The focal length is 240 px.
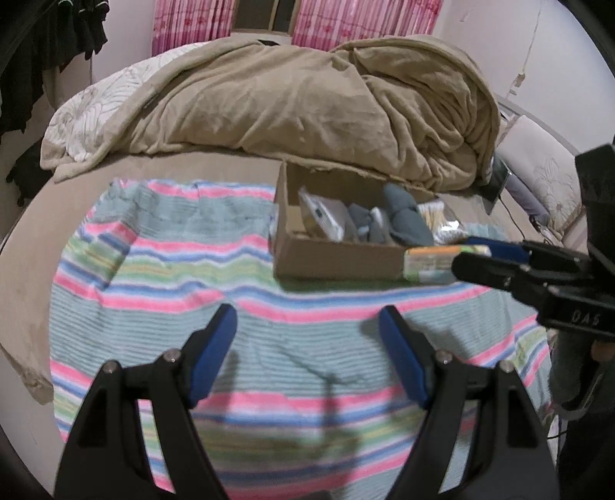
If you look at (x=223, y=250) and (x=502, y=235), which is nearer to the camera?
(x=223, y=250)

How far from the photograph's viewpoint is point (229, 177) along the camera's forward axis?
382mm

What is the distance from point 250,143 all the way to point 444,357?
1.491ft

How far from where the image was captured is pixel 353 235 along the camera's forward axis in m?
0.262

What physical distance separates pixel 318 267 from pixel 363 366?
105 mm

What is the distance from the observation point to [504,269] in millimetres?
100

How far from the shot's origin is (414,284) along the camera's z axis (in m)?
0.277

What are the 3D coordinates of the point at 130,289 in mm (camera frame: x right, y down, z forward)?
(-185, 43, 197)

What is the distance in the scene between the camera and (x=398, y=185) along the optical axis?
0.300 metres

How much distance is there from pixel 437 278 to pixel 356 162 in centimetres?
39.5

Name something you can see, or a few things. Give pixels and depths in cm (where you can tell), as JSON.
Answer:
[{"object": "pack", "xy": [430, 265], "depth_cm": 14.0}, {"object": "heaped tan blanket", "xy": [307, 104], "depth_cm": 39.2}, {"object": "striped towel", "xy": [161, 269], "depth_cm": 22.6}, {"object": "white pillow", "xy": [538, 173]}, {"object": "cardboard box", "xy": [338, 265], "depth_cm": 22.9}]

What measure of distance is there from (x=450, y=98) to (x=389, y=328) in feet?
1.880

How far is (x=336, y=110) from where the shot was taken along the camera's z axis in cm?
40.3

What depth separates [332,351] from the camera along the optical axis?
202 millimetres

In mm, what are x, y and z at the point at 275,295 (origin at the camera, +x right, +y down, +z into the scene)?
(-29, 45, 226)

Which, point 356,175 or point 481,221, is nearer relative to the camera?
point 356,175

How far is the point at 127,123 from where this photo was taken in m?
0.323
